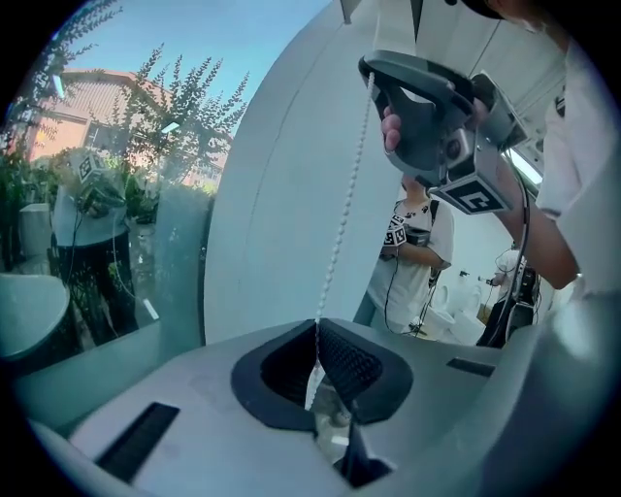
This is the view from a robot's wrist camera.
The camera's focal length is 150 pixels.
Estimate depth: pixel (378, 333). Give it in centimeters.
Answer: 7.3 cm
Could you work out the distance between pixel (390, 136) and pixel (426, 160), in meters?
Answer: 0.040 m
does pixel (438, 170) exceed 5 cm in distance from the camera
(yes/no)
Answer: yes
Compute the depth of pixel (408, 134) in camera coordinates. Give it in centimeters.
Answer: 10.2 cm
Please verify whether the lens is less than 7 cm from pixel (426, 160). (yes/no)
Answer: no
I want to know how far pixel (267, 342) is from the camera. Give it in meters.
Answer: 0.069 m
